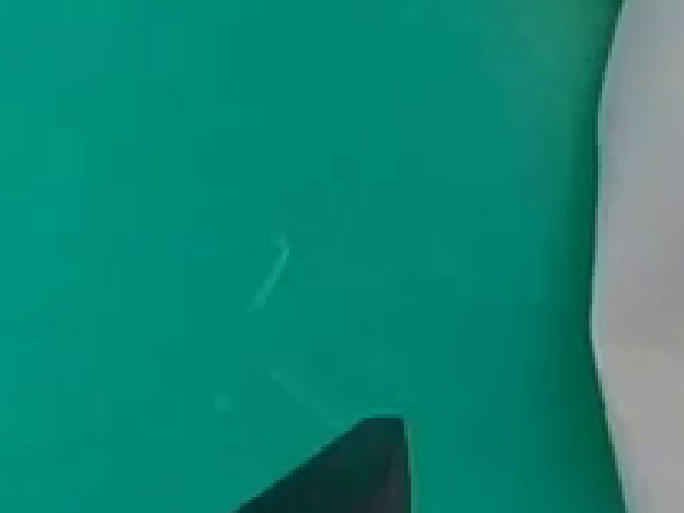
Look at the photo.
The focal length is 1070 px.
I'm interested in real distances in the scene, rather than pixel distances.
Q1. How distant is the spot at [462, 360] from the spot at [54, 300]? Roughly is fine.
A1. 10 cm

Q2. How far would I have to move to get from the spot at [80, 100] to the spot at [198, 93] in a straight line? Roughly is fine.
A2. 3 cm

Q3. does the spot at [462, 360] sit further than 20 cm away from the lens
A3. Yes

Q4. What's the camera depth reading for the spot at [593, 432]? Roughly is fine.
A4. 24 cm

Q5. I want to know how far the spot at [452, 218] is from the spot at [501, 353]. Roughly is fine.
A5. 3 cm

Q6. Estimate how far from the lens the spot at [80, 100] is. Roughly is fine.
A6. 26 cm

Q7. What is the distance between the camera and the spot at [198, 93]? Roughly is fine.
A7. 26 cm

